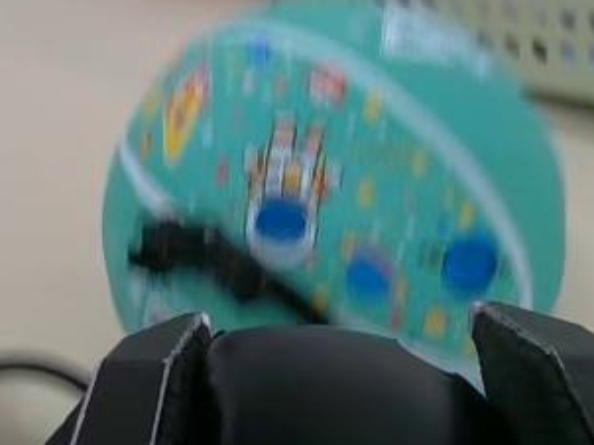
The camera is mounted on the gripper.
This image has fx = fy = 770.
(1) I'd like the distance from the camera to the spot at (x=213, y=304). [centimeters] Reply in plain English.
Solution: Along the camera's viewing axis, the spot at (x=213, y=304) is 21.7 cm out.
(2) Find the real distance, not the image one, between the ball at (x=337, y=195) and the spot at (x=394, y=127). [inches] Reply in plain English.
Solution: Measured point to point, the ball at (x=337, y=195) and the spot at (x=394, y=127) are 1.1 in apart.
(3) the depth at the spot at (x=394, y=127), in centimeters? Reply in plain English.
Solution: The spot at (x=394, y=127) is at a depth of 23.3 cm.
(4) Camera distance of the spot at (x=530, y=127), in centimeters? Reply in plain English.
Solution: The depth of the spot at (x=530, y=127) is 26.2 cm.
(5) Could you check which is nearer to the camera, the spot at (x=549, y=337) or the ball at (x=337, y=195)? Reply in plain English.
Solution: Looking at the spot at (x=549, y=337) and the ball at (x=337, y=195), what sits nearer the lens is the spot at (x=549, y=337).
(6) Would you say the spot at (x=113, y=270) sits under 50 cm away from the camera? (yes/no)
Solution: yes
